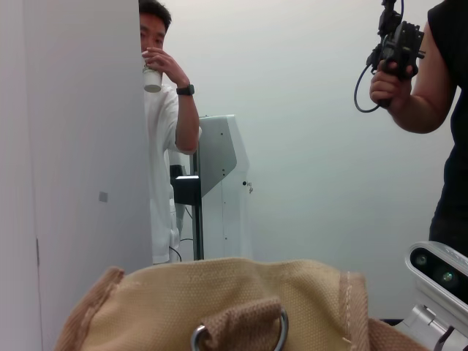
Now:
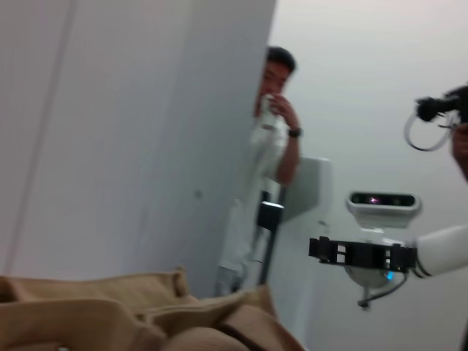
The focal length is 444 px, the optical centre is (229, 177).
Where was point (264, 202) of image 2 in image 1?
[178, 178]
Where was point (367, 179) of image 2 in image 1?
[275, 125]
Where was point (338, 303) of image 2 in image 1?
[276, 256]
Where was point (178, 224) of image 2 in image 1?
[87, 244]
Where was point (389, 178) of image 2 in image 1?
[295, 119]
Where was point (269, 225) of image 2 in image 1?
[190, 200]
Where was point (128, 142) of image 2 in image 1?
out of view
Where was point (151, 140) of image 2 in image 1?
[16, 146]
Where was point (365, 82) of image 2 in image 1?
[249, 24]
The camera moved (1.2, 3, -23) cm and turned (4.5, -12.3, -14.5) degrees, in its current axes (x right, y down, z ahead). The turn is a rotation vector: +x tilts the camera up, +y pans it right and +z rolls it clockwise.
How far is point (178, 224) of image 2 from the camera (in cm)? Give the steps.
Same point in image 1: (87, 244)
Lens distortion: small
Corrected for the turn = (87, 244) rotated by (-4.5, 12.3, 14.5) degrees = (169, 251)
Parallax in y = 251 − 224 = 27 px
Pixels from centre = 251 − 177 = 74 px
Depth = (focal length × move down − pixels from centre × move ahead) ÷ parallax = (444 × 3 − 74 × (-23)) ÷ 27 = (1332 − (-1702)) ÷ 27 = 3034 ÷ 27 = 112.4 cm
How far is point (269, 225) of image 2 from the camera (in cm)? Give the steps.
Same point in image 1: (190, 200)
Lens distortion: small
Corrected for the turn = (190, 200) rotated by (-4.5, 12.3, 14.5) degrees = (276, 237)
Parallax in y = 237 − 225 = 12 px
Pixels from centre = 237 − 177 = 60 px
Depth = (focal length × move down − pixels from centre × move ahead) ÷ parallax = (444 × 3 − 60 × (-23)) ÷ 12 = (1332 − (-1380)) ÷ 12 = 2712 ÷ 12 = 226.0 cm
